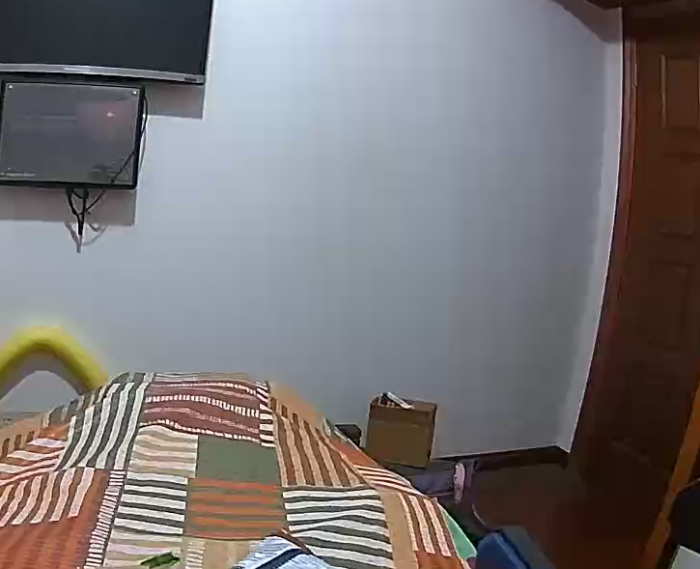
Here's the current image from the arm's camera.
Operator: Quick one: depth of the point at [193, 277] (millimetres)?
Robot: 1692 millimetres
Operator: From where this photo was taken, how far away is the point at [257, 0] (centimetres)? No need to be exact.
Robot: 165 centimetres
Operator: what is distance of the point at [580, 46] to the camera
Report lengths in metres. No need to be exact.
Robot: 2.27 metres
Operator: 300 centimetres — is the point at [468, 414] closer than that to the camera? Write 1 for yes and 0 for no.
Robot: 1
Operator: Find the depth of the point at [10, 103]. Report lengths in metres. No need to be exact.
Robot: 1.32 metres
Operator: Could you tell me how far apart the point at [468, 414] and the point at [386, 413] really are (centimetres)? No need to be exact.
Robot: 66 centimetres
